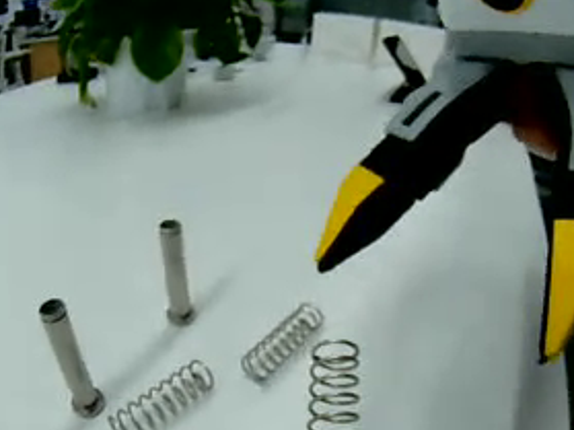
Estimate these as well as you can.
Comparing point (247, 198) with point (163, 309), the object at greater depth is point (247, 198).
Relative to the camera, point (175, 15) sits at a depth of 546 millimetres.
Judging by eye, point (282, 299) is 258 millimetres from the camera.
Between point (83, 23) and point (354, 317), the nearer to the camera turns out to be point (354, 317).
From the lens, point (206, 237) is about 321 millimetres away.
The estimated distance from point (282, 299) to point (163, 309) is 72 millimetres.
